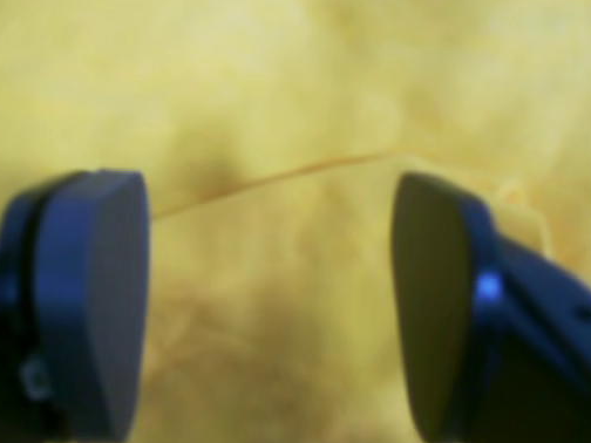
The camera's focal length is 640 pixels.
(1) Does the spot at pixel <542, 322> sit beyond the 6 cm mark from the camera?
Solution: yes
